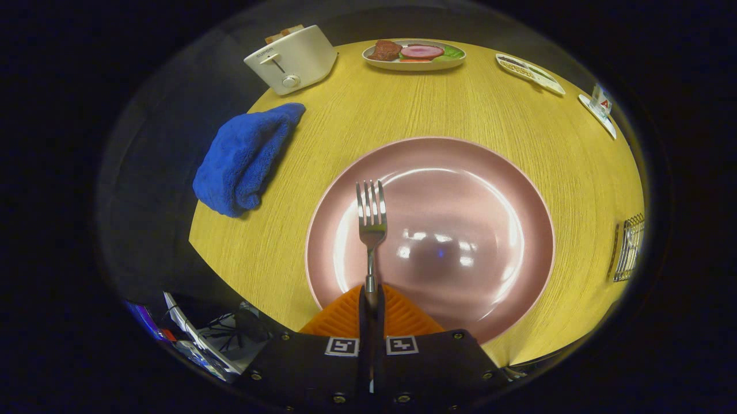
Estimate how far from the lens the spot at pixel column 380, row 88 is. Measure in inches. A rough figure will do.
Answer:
Roughly 8 in.
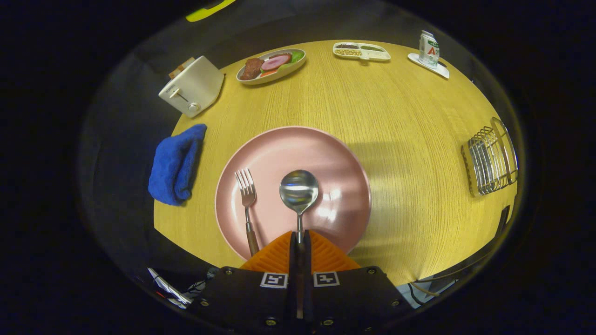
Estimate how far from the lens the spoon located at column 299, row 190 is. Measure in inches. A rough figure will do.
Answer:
Roughly 6 in.
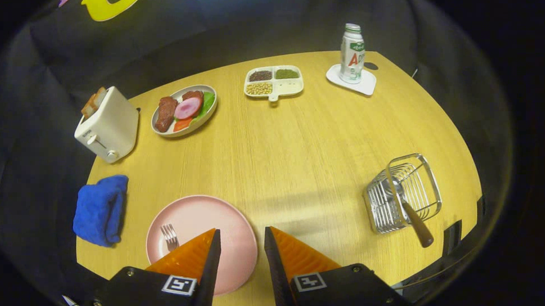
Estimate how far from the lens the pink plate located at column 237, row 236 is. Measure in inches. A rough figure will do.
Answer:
Roughly 10 in.
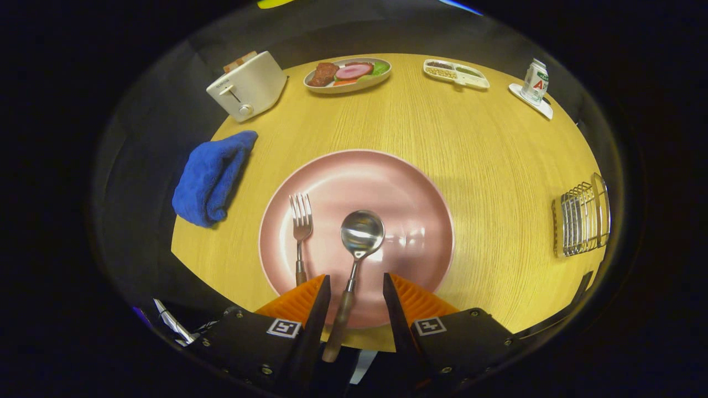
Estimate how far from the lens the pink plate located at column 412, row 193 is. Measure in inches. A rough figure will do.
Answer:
Roughly 7 in.
